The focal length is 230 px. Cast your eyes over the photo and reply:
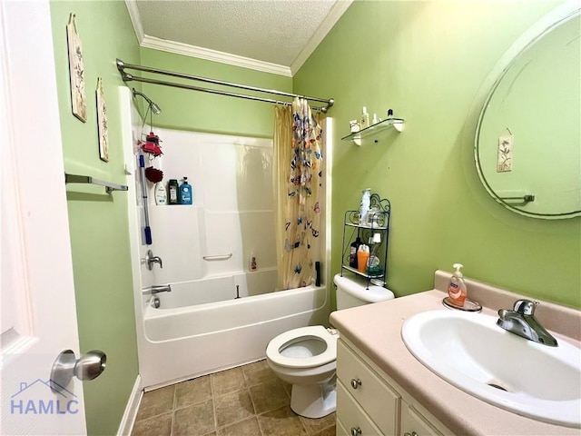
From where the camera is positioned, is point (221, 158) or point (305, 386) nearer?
point (305, 386)

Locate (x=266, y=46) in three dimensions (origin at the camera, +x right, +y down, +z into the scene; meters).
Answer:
(-0.22, -1.55, 2.05)

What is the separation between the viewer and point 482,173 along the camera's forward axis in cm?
87

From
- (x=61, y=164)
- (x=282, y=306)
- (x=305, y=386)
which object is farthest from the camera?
(x=282, y=306)

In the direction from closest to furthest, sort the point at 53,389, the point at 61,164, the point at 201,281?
1. the point at 53,389
2. the point at 61,164
3. the point at 201,281

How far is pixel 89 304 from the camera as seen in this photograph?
0.88 metres

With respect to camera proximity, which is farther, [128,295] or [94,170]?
[128,295]

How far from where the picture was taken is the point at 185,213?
2.16 m

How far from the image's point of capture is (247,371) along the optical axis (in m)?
1.69

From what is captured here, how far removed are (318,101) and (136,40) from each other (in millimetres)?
1558

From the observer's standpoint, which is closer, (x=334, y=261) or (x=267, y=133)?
(x=334, y=261)

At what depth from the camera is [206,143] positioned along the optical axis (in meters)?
2.28

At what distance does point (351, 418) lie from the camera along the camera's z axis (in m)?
0.79

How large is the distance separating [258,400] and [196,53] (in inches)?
111

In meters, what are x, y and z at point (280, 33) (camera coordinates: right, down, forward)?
(-0.09, -1.53, 1.87)

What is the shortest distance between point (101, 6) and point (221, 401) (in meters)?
2.26

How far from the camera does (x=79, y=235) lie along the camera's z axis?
2.70 ft

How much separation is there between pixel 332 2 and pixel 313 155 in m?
1.04

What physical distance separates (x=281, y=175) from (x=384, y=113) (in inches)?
37.2

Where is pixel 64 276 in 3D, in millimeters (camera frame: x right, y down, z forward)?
(-439, 114, 440)

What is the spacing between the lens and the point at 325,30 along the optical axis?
5.86 ft

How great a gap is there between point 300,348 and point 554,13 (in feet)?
6.06

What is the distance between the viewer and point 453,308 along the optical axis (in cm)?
87
